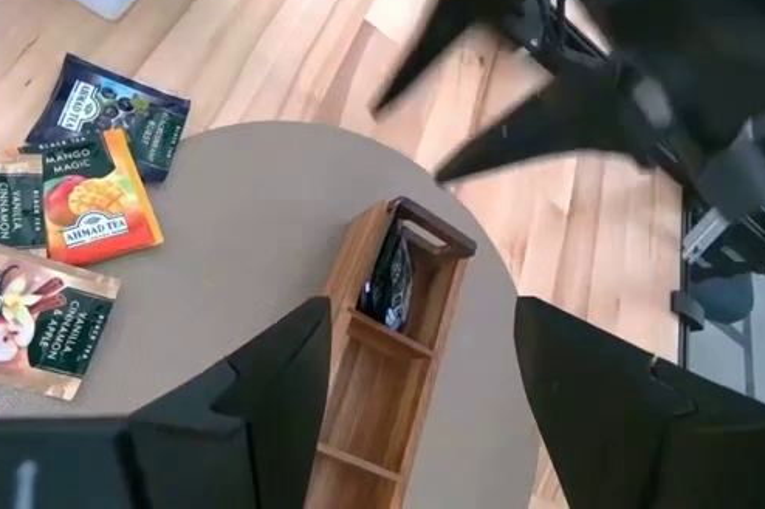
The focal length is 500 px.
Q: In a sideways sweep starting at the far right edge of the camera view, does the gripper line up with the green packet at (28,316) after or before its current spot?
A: after
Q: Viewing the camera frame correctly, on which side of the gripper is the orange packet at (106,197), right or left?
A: left
